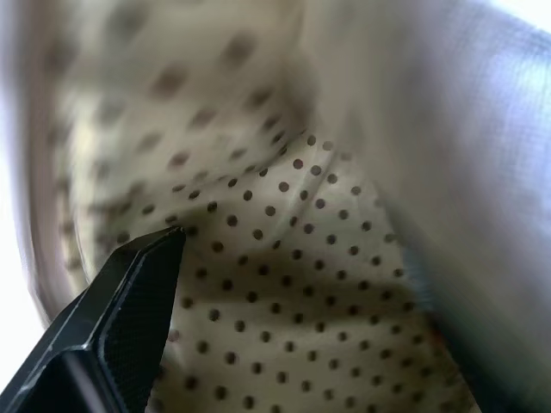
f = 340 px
Relative to the camera, the point at [247, 206] sits at a depth of ten centimetres.
Looking through the camera, the point at [249, 307] is about ten centimetres away.
The z-distance from the camera to the point at [188, 326] is nine centimetres.
Relative to the camera, the point at [265, 332] sits at a depth of ten centimetres.
The distance of the point at [265, 332] from the point at [188, 326] is about two centimetres.
The point at [374, 267] lies at roughly eleven centimetres from the camera.
Measured point to point, the point at [275, 348] and the point at [219, 209] are four centimetres apart.
The camera sees the point at [219, 209] at a depth of ten centimetres.
